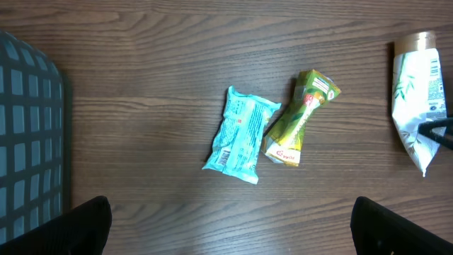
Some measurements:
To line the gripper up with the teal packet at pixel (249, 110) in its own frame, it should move 32 millimeters right and 49 millimeters down.
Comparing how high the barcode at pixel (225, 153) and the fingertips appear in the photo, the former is higher.
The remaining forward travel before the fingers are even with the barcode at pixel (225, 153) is 209 millimeters.
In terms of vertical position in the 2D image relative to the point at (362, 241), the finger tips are further up.
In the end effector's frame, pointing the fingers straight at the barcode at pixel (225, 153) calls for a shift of 2 millimeters left and 105 millimeters down.
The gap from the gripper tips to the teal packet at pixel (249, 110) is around 240 millimeters.
